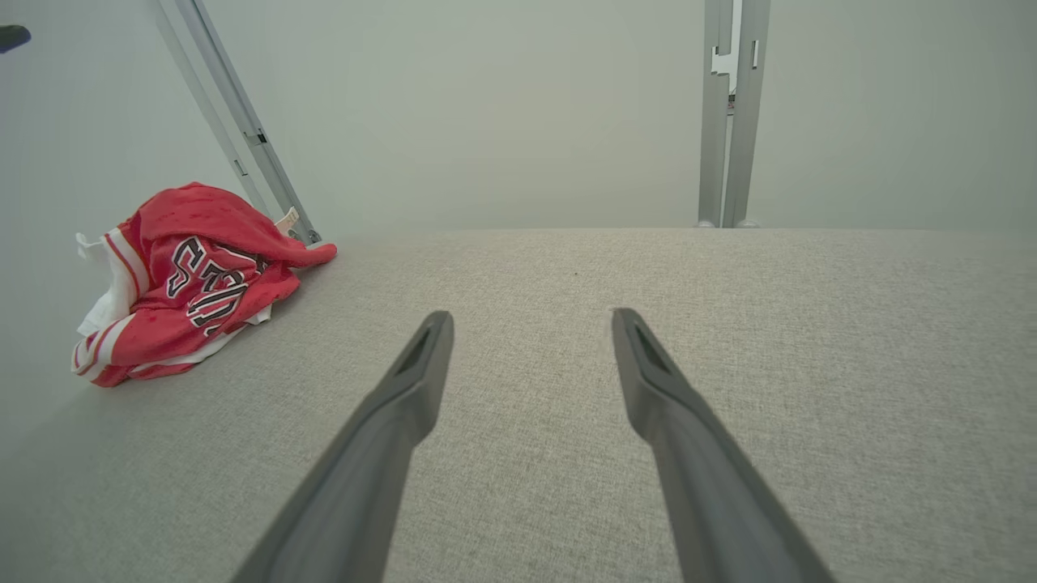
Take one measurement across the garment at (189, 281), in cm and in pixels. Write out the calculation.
Physical size ≈ 14.5 cm
Opposite edges: (148, 200), (222, 346)
Apparent size = √((222 − 148)² + (346 − 200)²) = 164 px
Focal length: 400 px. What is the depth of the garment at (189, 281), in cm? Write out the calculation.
Depth = focal length × physical size / apparent size = 400 × 14.5 / 164 = 35.4 cm
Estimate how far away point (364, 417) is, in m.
0.074
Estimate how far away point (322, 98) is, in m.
0.830
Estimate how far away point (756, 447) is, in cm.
19.3
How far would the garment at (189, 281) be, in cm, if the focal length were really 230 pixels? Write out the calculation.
Depth = focal length × physical size / apparent size = 230 × 14.5 / 164 = 20.3 cm
